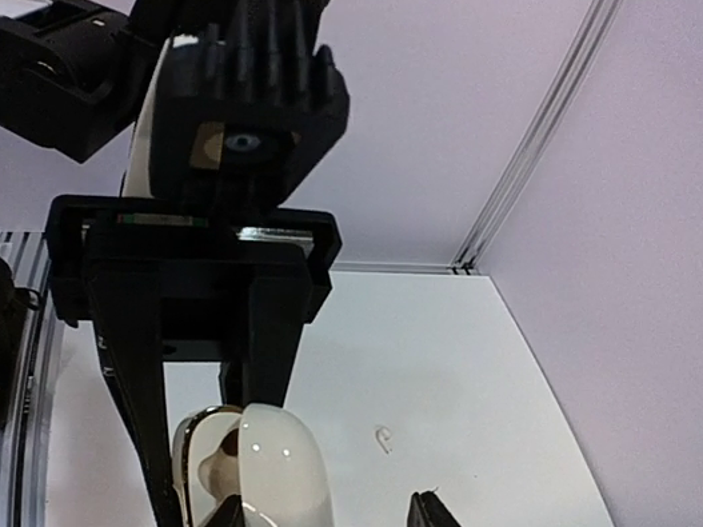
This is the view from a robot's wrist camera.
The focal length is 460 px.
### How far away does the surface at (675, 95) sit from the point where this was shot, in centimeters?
46.9 centimetres

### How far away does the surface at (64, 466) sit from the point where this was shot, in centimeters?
36.8 centimetres

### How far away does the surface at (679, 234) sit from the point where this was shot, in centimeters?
47.6 centimetres

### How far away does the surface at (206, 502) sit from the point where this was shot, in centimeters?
8.8 centimetres

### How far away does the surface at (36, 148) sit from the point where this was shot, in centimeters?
49.8 centimetres

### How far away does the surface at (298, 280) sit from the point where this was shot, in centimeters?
14.2 centimetres

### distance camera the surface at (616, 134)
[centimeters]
56.7 centimetres

